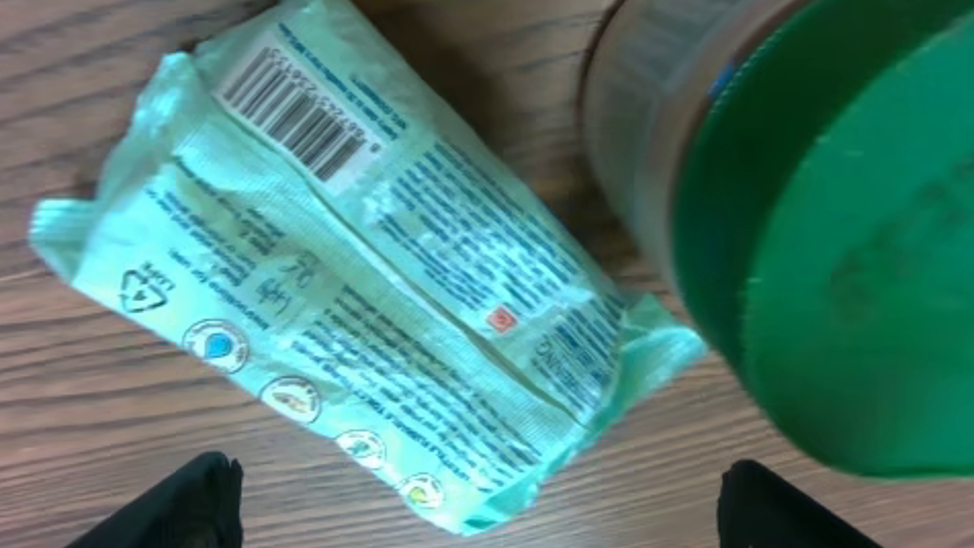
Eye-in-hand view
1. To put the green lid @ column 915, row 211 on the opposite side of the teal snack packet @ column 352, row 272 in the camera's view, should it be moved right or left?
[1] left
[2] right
1
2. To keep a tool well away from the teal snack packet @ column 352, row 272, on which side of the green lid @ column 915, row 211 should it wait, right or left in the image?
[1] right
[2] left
1
